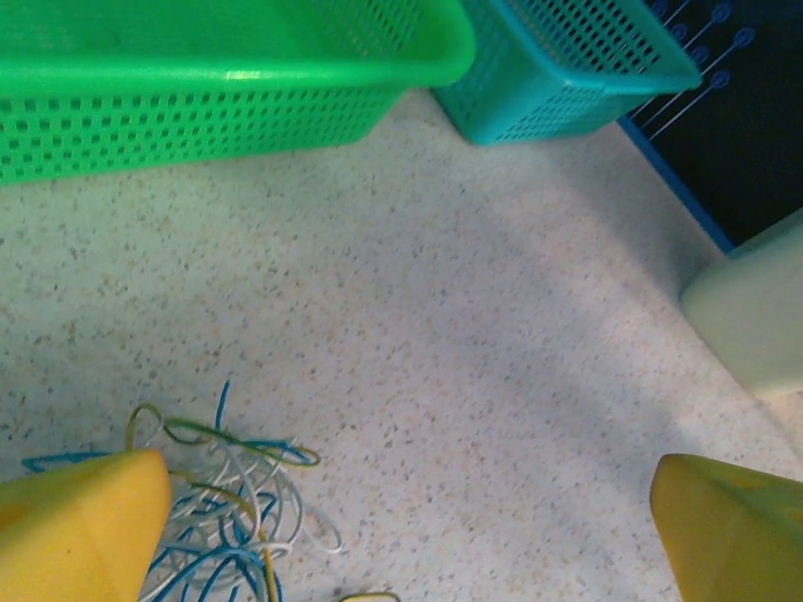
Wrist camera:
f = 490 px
(1) Counting pixel columns from the left edge, does the green basket @ <116, 84> come before the middle column?
(a) no (b) yes
Solution: b
(2) Reading the photo left to right like a line of English text, do you come to the green basket @ <116, 84> before or after the photo's centre?
(a) before (b) after
Solution: a
(3) If I pad the canvas so the teal basket @ <561, 68> ends up centred, which side needs the extra padding, right or left?
(a) left (b) right
Solution: b
